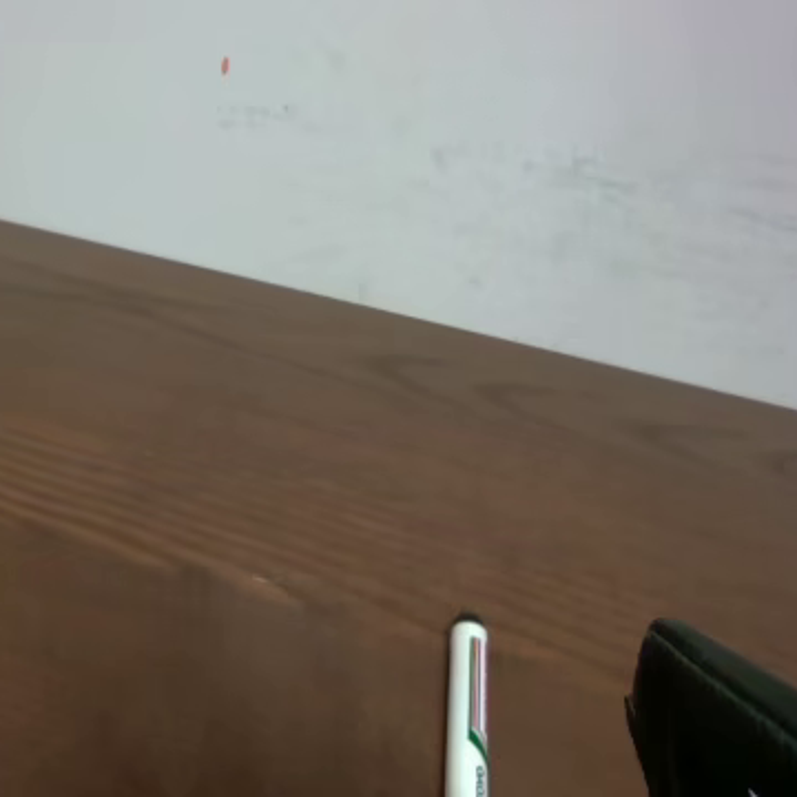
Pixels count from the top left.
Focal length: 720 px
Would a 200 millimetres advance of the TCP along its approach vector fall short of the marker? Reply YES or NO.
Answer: NO
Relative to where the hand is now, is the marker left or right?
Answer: Measured against the claw, the marker lies right.
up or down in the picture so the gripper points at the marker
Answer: Per the wrist feed, pointing the jaws at the marker needs a move down.
